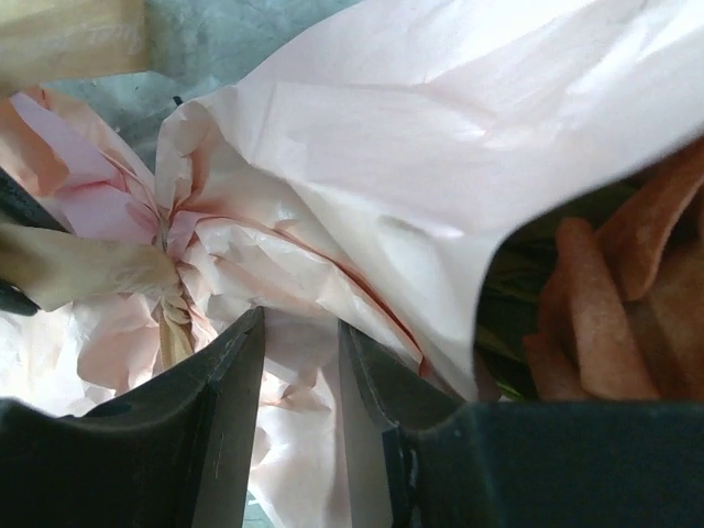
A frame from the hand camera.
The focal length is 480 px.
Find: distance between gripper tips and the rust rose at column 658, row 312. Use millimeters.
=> 93 mm
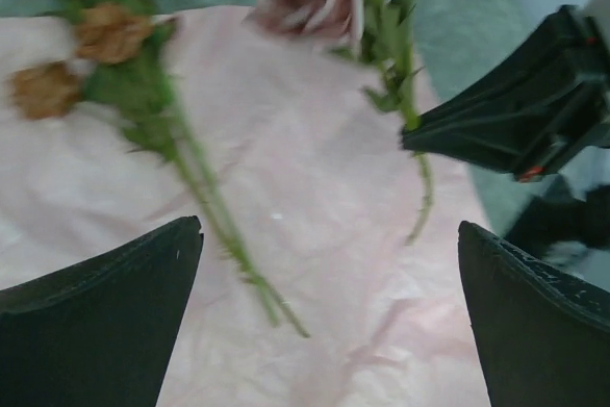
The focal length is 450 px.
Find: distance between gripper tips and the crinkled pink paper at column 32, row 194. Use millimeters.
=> 300 mm
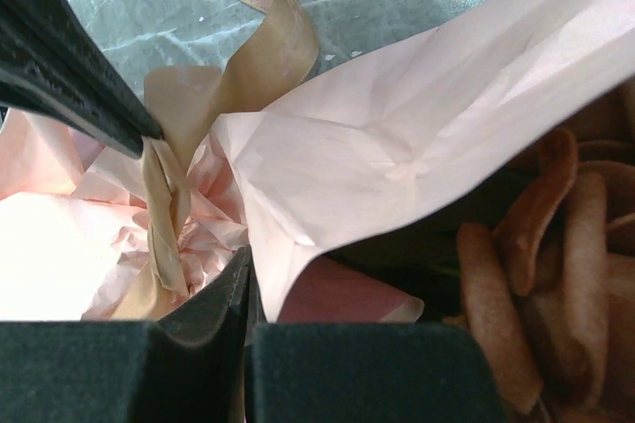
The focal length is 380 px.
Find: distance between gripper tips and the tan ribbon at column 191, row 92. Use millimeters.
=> 65 mm
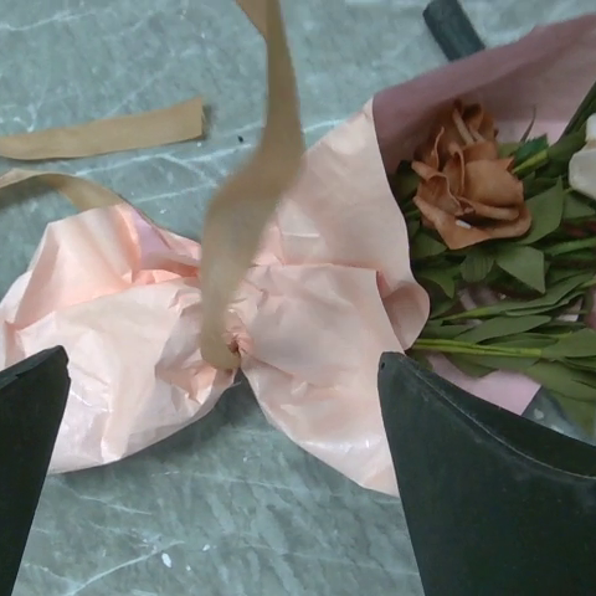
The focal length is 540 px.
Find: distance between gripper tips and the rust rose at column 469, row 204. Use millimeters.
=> 125 mm
